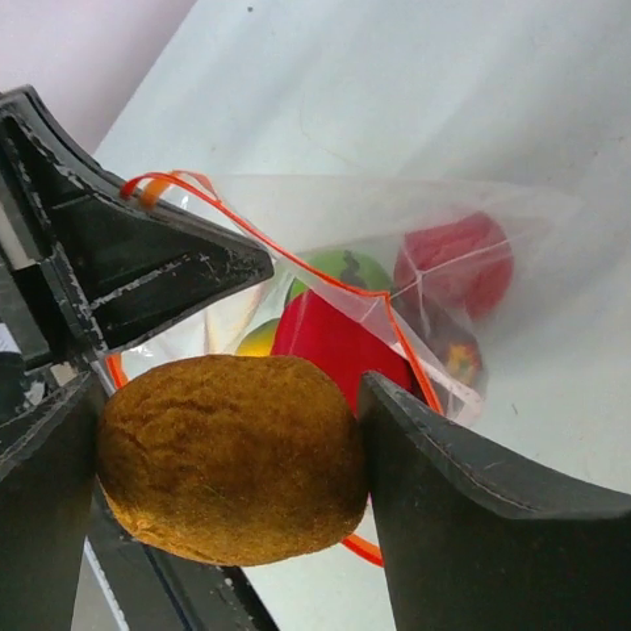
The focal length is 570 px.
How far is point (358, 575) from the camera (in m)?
0.41
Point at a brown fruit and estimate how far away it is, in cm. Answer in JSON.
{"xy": [232, 456], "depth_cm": 11.7}
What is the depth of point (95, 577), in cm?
55.3
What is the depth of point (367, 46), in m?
0.50
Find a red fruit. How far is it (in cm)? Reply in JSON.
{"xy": [468, 237], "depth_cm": 39.2}
